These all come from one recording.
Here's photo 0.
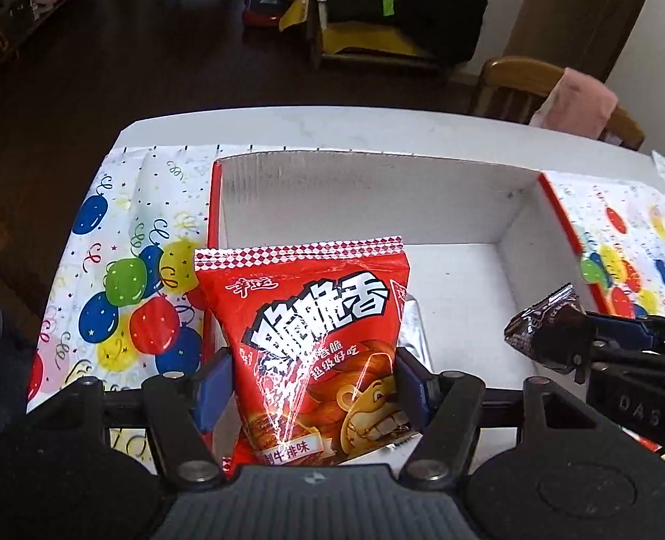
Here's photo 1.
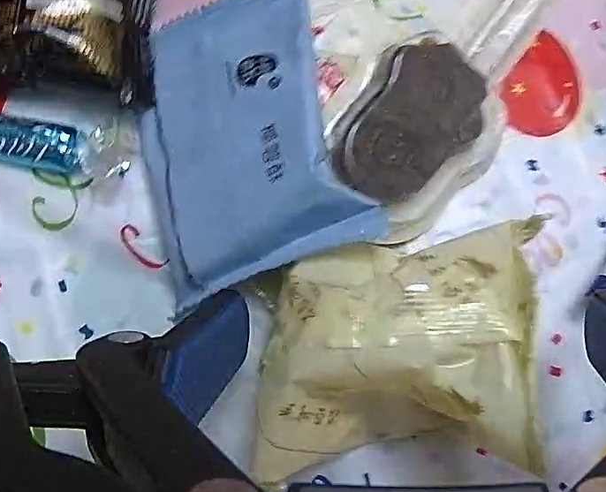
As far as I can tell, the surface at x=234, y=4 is 7.2 inches from the camera.
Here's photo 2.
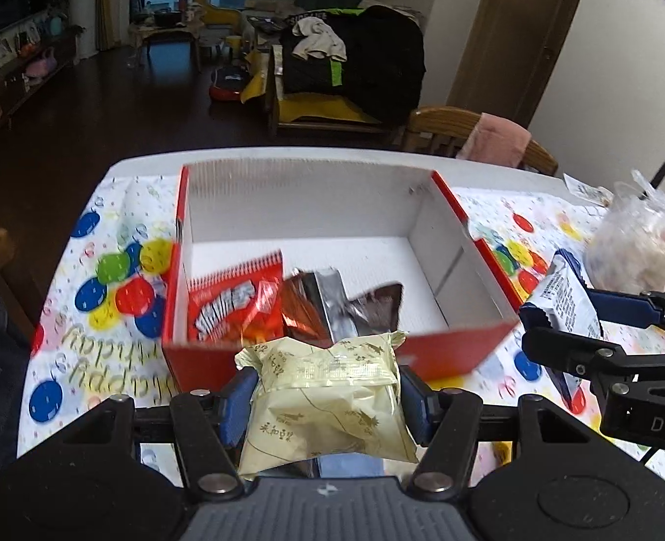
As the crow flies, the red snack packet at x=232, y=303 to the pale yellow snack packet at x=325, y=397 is 6.8 inches.
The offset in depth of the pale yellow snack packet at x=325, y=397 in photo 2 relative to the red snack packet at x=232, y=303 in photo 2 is -6.1 inches.
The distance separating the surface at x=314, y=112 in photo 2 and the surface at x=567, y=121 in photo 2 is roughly 53.6 inches.
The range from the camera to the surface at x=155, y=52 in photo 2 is 125.2 inches.
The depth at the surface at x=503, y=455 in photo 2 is 11.5 inches.
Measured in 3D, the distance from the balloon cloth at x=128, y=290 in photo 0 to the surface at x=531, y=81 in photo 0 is 32.9 inches.
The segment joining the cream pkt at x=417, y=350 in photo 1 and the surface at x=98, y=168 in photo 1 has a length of 4.2 inches.
